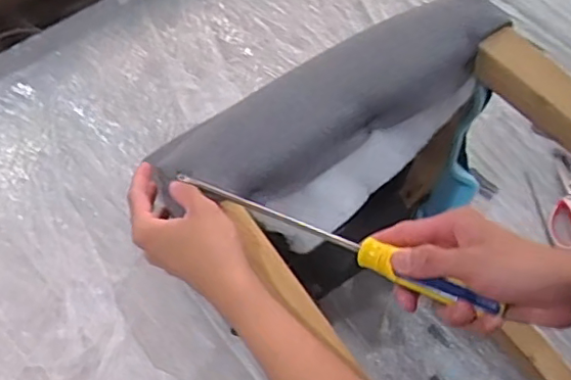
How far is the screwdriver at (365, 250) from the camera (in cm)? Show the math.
Edge pixels: (201, 181), (479, 310)
Real size across the view ≈ 25.3 cm
Size in pixels = √((479 − 201)² + (310 − 181)²) = 306 px
Focal length ≈ 600 px
Depth = focal length × real size ÷ size in pixels = 600 × 25.3 ÷ 306 = 49.6 cm
